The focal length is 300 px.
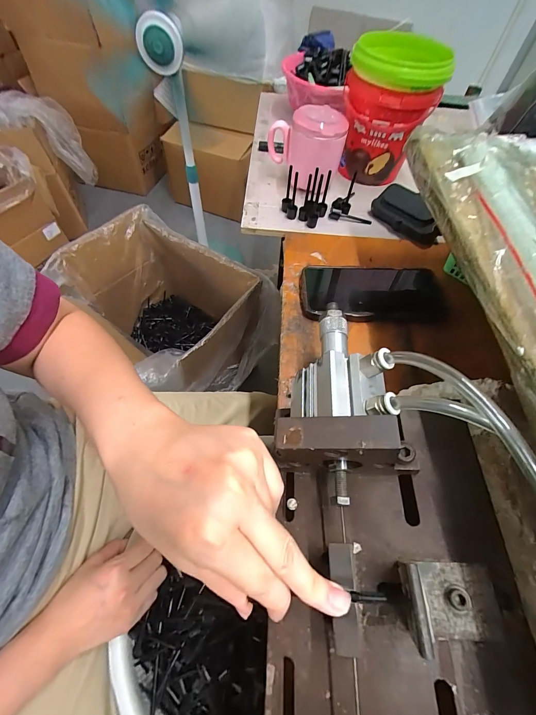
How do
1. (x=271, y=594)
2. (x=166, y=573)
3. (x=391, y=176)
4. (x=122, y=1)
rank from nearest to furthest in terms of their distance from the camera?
(x=271, y=594) < (x=166, y=573) < (x=391, y=176) < (x=122, y=1)

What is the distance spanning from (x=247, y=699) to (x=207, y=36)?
1.968 meters

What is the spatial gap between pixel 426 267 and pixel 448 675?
1.234ft

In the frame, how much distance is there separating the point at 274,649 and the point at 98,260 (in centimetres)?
90.2

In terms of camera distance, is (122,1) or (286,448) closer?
(286,448)

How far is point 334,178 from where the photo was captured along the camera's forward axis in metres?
0.500

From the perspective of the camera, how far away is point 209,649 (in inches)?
12.32

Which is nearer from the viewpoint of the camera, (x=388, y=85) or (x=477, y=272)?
(x=477, y=272)

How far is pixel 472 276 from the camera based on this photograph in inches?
7.94

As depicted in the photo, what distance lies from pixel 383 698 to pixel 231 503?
0.148 metres

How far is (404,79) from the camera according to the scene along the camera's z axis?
37.7cm

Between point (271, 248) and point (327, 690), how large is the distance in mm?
1384

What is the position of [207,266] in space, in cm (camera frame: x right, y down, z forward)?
(-16.6, -25.0, 83.3)

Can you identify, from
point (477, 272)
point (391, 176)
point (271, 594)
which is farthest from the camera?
point (391, 176)

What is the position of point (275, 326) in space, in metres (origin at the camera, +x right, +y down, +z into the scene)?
(0.020, -0.082, 0.808)

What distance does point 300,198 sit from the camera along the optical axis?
1.636 ft

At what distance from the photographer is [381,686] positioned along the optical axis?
0.167 m

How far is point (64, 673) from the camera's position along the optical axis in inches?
11.51

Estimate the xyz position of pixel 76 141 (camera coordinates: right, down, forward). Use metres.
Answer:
(-0.820, -0.924, 1.287)

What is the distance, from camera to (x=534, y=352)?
0.526ft

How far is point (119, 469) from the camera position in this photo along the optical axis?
6.55 inches

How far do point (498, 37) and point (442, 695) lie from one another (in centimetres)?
175.2
